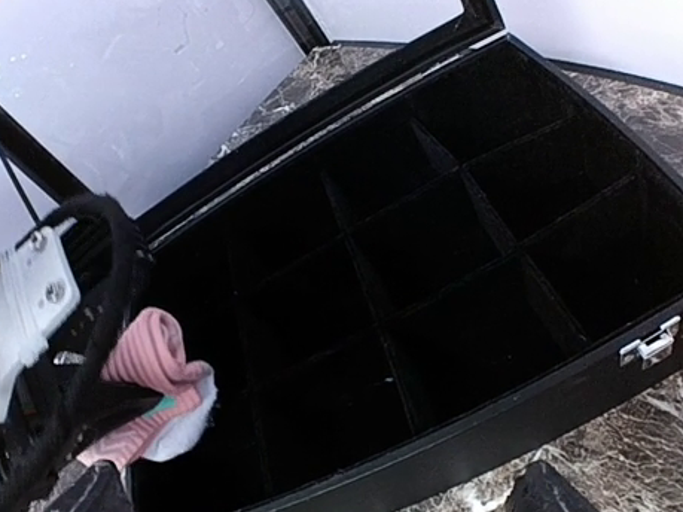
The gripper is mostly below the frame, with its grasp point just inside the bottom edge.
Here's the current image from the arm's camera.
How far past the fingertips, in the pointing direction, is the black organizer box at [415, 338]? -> 17.2 cm
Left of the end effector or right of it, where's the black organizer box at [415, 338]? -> right
